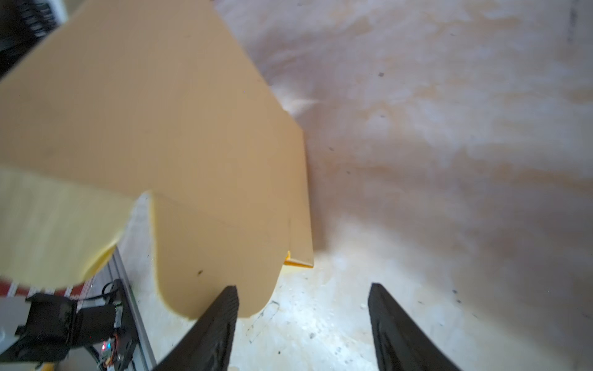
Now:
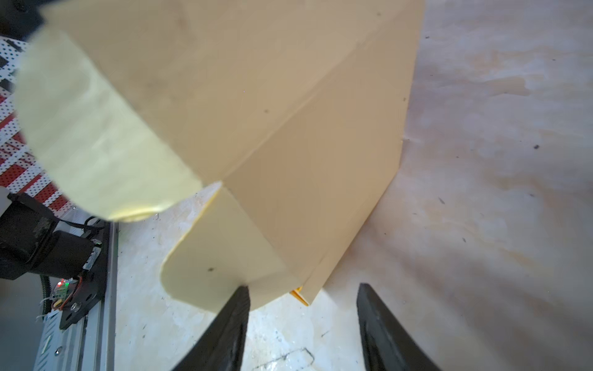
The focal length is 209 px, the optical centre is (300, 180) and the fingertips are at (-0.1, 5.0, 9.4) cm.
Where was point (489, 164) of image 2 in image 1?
[355, 104]
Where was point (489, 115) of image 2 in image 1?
[350, 60]
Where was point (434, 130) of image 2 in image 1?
[320, 88]
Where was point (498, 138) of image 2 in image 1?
[357, 78]
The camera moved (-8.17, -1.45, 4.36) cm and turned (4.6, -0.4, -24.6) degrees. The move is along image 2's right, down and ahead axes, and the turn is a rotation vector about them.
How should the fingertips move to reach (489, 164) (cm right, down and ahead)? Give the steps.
In image 1: (355, 104)
Lens distortion: small
Corrected for the turn = (355, 104) rotated by (-4.6, 0.4, 24.6) degrees = (378, 151)
Parallax in x = 378 - 489 = -111 px
Pixels from centre = 378 - 300 = 78 px
Depth = (focal length · move right - pixels from centre · move ahead) / parallax = (209 · (-8.17) - 78 · 4.36) / (-111) = (-1707.53 - 340.08) / (-111) = -2047.61 / (-111) = 18.4 cm
Right of the camera = (x - centre x) · depth / focal length = (489 - 300) · 18.4 / 209 = 16.6 cm
Down from the camera = (y - centre y) · depth / focal length = (164 - 180) · 18.4 / 209 = -1.4 cm
From the fingertips = (right, down, depth) - fingertips = (16.6, -1.4, 18.4) - (-0.1, 5.0, 9.4) = (16.7, -6.4, 9.0) cm
If I closed now, would that point be between the fingertips? no
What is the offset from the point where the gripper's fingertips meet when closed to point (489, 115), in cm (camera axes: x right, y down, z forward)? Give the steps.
In image 1: (350, 60)
Lens distortion: small
Corrected for the turn = (350, 60) rotated by (-4.6, 0.4, 24.6) degrees = (390, 111)
Parallax in x = 390 - 489 = -99 px
Pixels from centre = 390 - 300 = 90 px
Depth = (focal length · move right - pixels from centre · move ahead) / parallax = (209 · (-8.17) - 90 · 4.36) / (-99) = (-1707.53 - 392.4) / (-99) = -2099.93 / (-99) = 21.2 cm
Right of the camera ≈ 19.2 cm
Down from the camera ≈ -6.2 cm
From the fingertips = (right, down, depth) - fingertips = (19.2, -6.2, 21.2) - (-0.1, 5.0, 9.4) = (19.3, -11.2, 11.8) cm
If I closed now, would that point be between the fingertips? no
